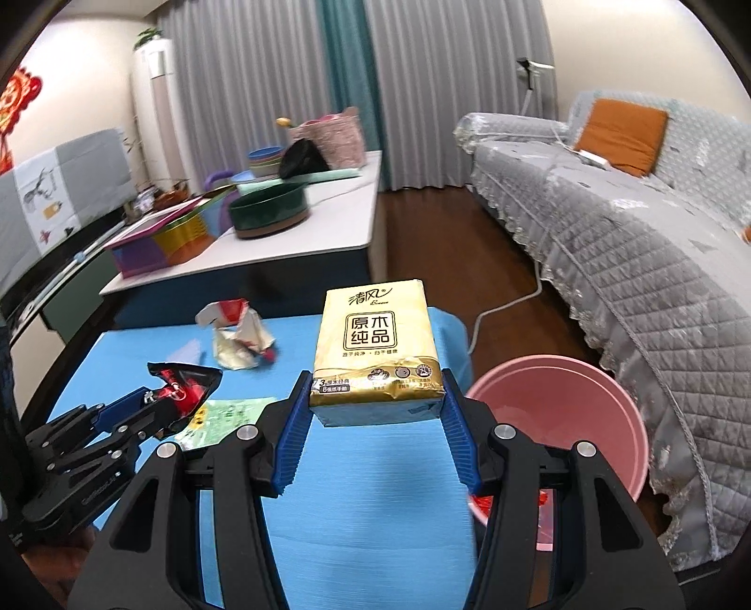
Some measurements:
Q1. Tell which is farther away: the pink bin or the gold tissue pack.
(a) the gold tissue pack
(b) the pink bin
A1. (b)

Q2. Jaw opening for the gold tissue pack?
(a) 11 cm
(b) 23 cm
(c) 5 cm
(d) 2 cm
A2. (c)

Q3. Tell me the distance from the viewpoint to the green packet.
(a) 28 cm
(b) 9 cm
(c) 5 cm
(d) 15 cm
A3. (a)

